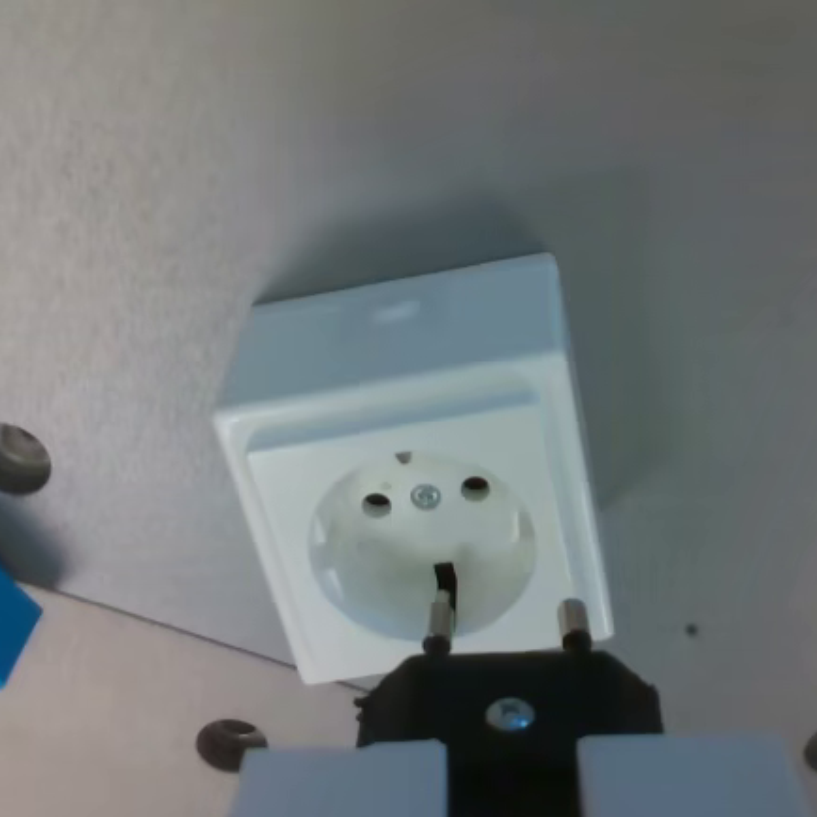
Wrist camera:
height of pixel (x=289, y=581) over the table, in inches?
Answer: Its height is 1.8 inches.
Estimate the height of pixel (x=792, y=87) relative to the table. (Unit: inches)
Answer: It's 0.0 inches up.
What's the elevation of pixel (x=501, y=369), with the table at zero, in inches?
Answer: It's 1.7 inches up.
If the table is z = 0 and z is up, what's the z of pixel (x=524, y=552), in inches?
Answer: Its height is 1.7 inches.
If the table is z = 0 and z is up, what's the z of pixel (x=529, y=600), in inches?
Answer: Its height is 1.9 inches.
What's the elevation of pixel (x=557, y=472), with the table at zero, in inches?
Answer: Its height is 1.8 inches.
